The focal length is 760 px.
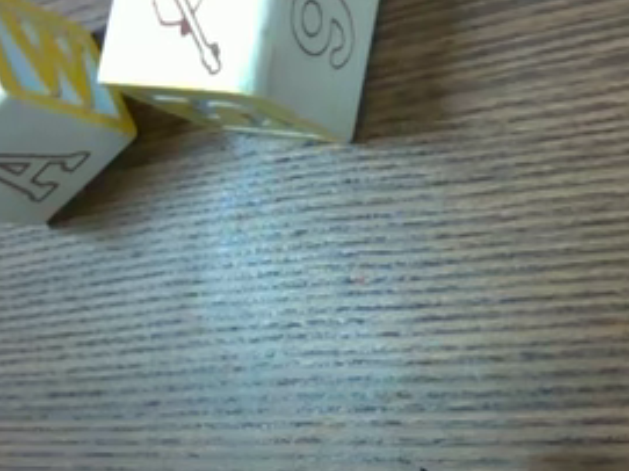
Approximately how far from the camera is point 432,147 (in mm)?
119

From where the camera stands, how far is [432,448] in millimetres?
113

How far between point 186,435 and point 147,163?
51mm

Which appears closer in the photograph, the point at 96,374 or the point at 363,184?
the point at 363,184

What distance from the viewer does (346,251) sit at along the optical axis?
0.125 m

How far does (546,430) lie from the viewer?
0.341 feet

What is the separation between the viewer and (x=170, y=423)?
0.140 m

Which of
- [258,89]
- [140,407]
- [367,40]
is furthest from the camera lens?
[140,407]

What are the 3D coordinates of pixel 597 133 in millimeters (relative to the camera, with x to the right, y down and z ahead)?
(41, -15, 105)

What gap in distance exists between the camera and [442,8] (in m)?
0.121

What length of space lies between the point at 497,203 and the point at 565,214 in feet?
0.035

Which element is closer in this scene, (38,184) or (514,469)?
(514,469)

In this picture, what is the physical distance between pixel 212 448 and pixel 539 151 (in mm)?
75

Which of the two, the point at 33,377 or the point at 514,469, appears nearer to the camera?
the point at 514,469

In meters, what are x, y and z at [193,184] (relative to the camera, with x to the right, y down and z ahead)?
(-0.021, -0.009, 0.144)

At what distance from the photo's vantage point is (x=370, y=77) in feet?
0.414

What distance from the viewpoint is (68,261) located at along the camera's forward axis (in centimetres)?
15.9

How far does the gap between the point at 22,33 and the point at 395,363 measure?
8.8 cm

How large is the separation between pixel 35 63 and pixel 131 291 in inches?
1.72

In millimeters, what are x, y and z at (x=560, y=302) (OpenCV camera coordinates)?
(36, 10, 105)

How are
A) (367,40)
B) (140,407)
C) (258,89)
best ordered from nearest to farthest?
(258,89), (367,40), (140,407)

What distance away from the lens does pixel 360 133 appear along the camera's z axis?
12.6 centimetres

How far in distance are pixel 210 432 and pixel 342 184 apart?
49 millimetres
